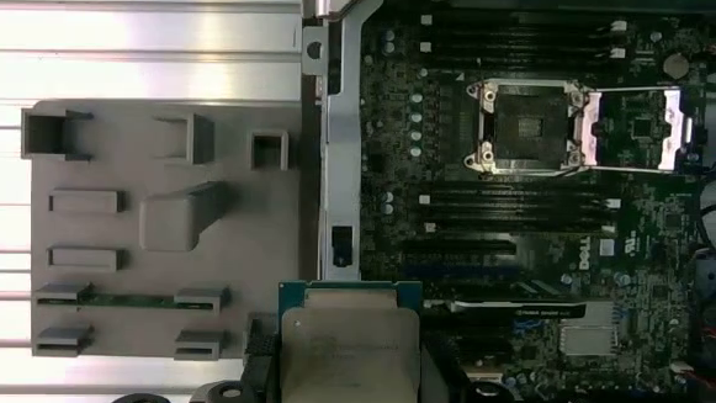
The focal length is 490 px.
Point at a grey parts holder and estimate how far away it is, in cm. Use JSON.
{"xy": [162, 247], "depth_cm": 25.8}
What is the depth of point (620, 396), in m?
0.40
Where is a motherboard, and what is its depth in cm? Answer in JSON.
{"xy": [534, 142], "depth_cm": 38.6}
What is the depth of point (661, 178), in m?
0.39
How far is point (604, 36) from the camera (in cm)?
38.0
